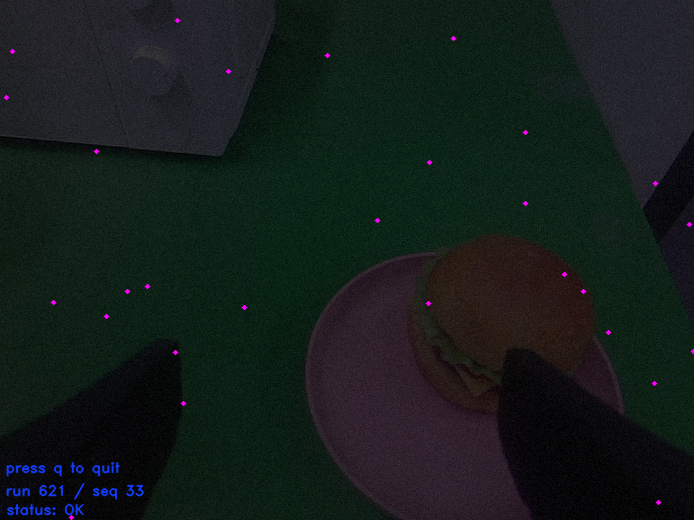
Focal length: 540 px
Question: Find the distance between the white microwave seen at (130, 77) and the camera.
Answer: 17.3 inches, roughly.

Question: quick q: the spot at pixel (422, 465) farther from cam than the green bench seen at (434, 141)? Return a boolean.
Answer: false

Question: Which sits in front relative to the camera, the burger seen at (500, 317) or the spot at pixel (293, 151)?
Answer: The burger seen at (500, 317) is in front.

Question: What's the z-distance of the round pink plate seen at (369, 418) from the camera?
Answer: Estimated at 14.4 inches.

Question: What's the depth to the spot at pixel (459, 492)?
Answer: 13.3 inches.

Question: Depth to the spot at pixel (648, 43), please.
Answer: Depth: 21.5 inches.

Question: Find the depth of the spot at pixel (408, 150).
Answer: About 22.0 inches.

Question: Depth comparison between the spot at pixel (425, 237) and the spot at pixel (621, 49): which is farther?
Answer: Probably the spot at pixel (621, 49).

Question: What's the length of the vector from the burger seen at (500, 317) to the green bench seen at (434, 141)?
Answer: About 11.7 inches.

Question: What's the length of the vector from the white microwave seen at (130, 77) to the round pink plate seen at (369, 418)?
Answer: Best guess: 12.7 inches.

